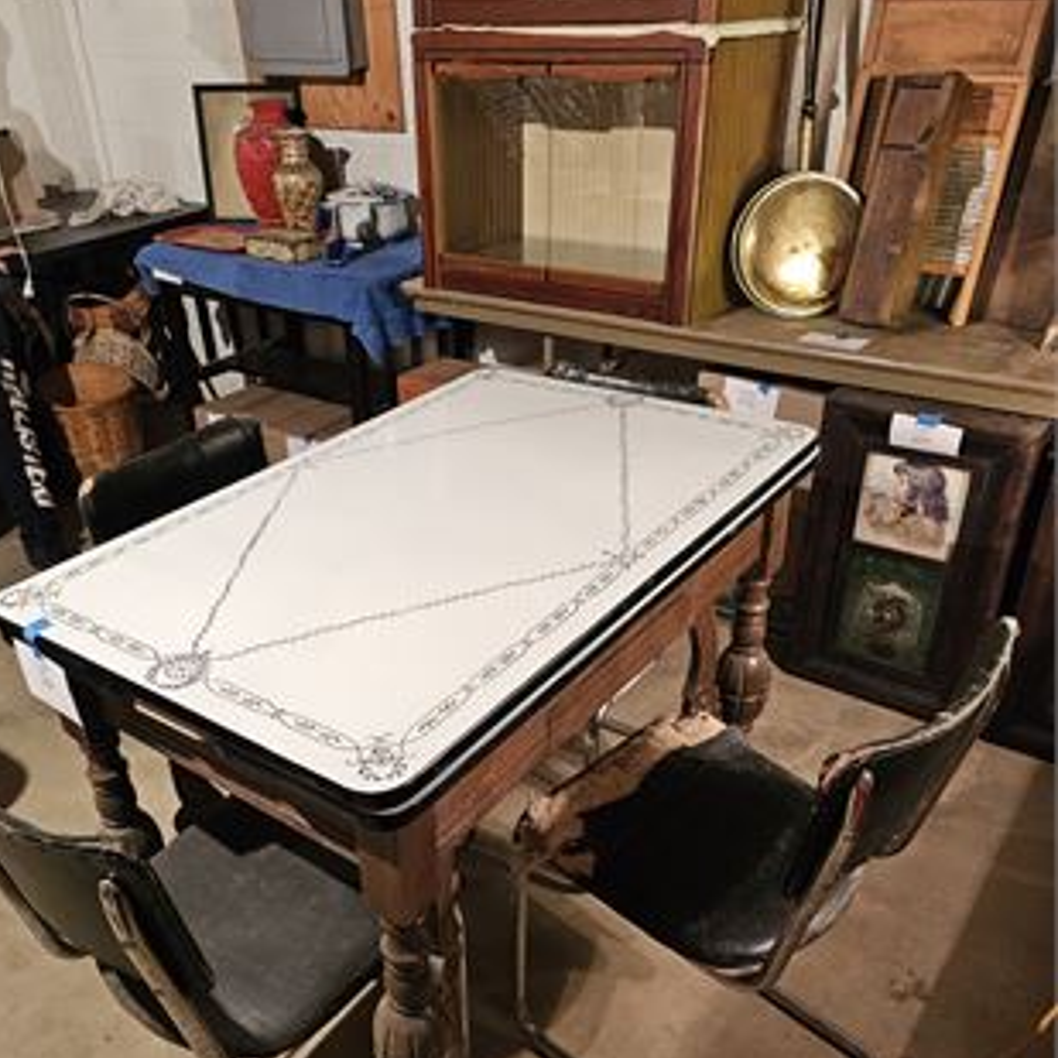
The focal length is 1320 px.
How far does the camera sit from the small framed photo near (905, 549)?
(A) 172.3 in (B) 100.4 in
B
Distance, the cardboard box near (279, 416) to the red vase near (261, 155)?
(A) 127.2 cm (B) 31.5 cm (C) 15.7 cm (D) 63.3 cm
D
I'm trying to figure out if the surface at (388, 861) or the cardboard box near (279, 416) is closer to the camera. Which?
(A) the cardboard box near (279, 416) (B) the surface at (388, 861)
B
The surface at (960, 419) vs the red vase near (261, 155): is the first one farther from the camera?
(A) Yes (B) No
B
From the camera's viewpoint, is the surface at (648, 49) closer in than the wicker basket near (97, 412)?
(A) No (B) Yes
B
